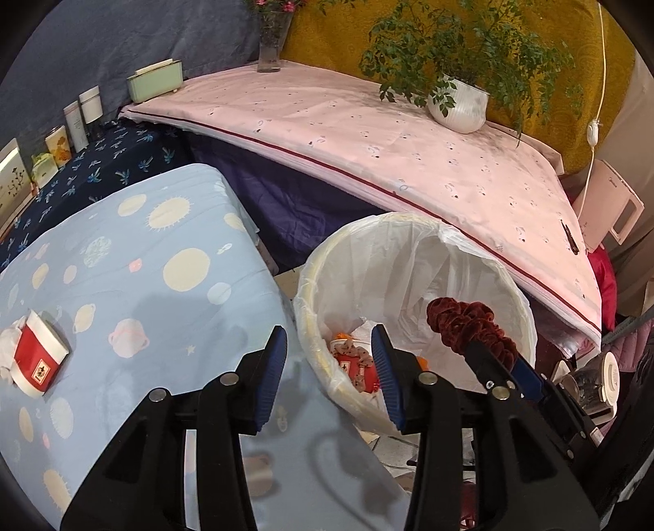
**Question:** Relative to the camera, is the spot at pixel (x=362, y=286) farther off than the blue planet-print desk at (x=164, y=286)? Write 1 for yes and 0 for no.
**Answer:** 1

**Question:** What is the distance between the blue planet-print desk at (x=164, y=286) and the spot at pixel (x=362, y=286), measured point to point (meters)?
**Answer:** 0.265m

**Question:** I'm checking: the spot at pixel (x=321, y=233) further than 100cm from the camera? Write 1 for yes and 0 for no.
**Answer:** 0

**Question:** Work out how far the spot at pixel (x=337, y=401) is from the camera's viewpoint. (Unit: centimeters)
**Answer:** 16.5cm

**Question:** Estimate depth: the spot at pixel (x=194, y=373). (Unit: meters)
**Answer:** 0.170m

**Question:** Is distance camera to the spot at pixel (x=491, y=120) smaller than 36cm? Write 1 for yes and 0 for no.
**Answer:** 0

